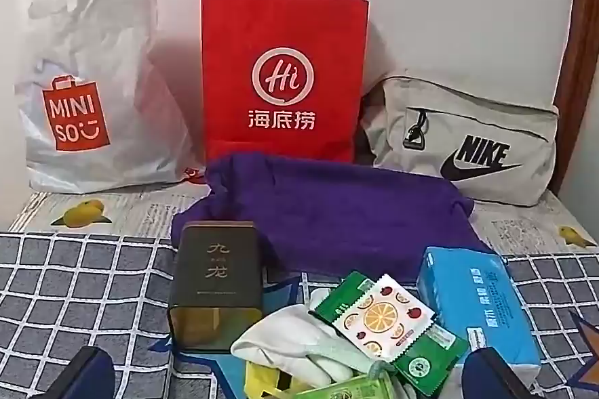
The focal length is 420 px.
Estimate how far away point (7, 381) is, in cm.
29.5
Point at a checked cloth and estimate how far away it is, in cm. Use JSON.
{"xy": [39, 303], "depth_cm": 37.9}
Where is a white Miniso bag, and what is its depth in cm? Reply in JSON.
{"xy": [87, 87], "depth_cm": 44.5}
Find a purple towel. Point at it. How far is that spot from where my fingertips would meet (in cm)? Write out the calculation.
Where the fingertips would meet: pixel (288, 340), depth ≈ 13.1 cm
Purple towel: pixel (338, 212), depth ≈ 55.3 cm
Ahead = object depth − fingertip depth = 55.3 − 13.1 = 42.2 cm
Right of the fingertips ≈ 6.5 cm
Down from the fingertips ≈ -6.1 cm
Total distance = √(ahead² + right² + down²) = √(42.2² + 6.5² + (-6.1)²) = 43.1 cm
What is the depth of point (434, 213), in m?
0.563
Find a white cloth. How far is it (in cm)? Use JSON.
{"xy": [297, 341], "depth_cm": 30.8}
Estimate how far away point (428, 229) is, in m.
0.536
